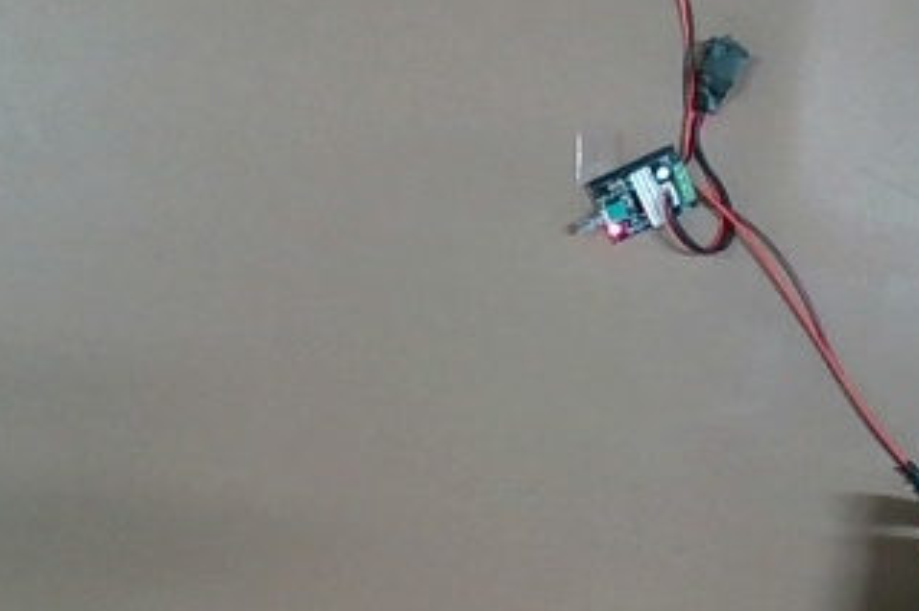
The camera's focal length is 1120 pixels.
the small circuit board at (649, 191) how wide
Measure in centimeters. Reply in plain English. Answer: The span of the small circuit board at (649, 191) from edge to edge is 3.6 cm.
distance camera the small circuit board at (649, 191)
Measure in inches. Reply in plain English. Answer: From the viewpoint of this photo, the small circuit board at (649, 191) is 22.8 in away.
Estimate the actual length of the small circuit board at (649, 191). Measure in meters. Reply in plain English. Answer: The estimated length of the small circuit board at (649, 191) is 0.055 m.
